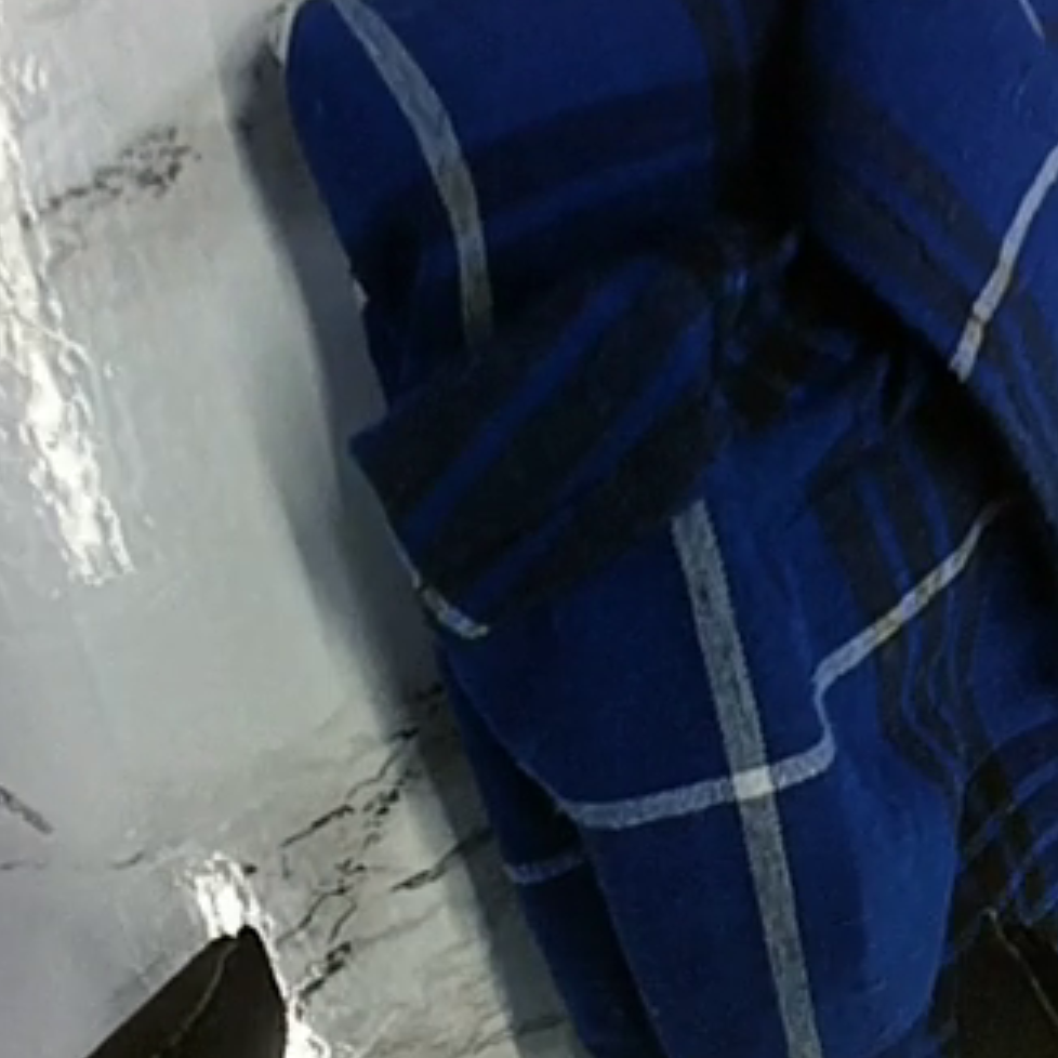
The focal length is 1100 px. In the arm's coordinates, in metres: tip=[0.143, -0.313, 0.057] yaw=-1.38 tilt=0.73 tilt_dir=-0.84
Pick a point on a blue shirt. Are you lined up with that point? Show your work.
Blue shirt: at (890, 585)
Where the gripper would land, going straight down: (389, 823)
Offset right in the picture ≈ 0.049 m
Offset up in the picture ≈ 0.030 m
Picture right, in the arm's axes = (cos(yaw), sin(yaw)) = (cos(-1.38), sin(-1.38)) = (0.190, -0.982)
Picture up, in the arm's axes = (-sin(yaw), cos(yaw)) = (0.982, 0.190)
Move = offset right · picture right + offset up · picture up = 0.049 · (0.190, -0.982) + 0.030 · (0.982, 0.190) = (0.039, -0.042) m
Goal = tip + move = (0.143, -0.313) + (0.039, -0.042) = (0.182, -0.355) m
Distance to move = √(0.039² + (-0.042)²) = 0.057 m
Lined up (within 0.02 m)? 0.057 ≥ 0.02, so no
